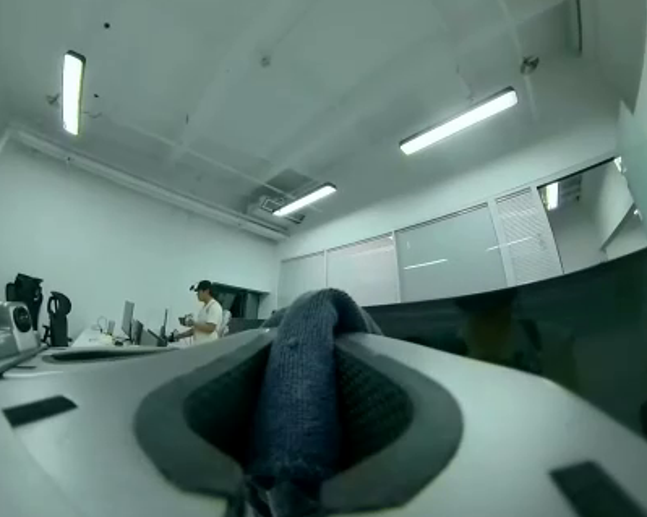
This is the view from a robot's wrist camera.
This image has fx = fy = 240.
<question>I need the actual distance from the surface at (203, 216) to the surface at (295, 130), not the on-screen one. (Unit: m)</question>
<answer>2.161 metres</answer>
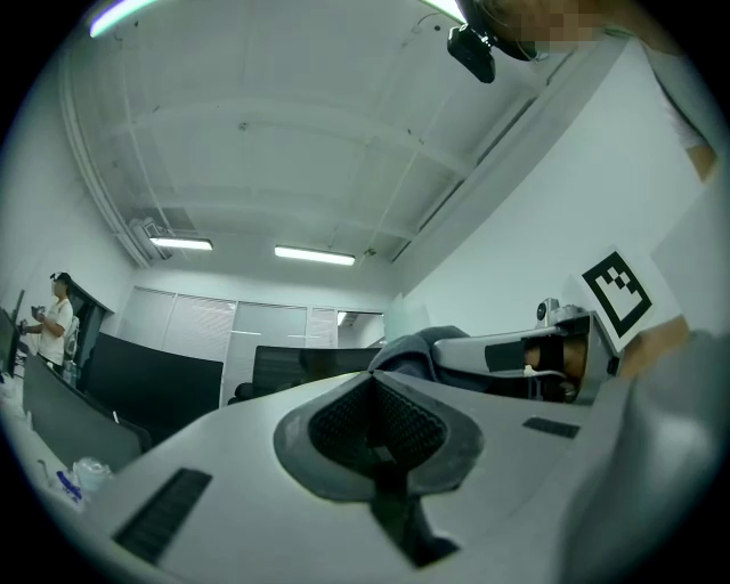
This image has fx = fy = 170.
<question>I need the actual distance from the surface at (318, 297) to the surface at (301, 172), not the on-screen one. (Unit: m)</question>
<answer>1.986 metres</answer>
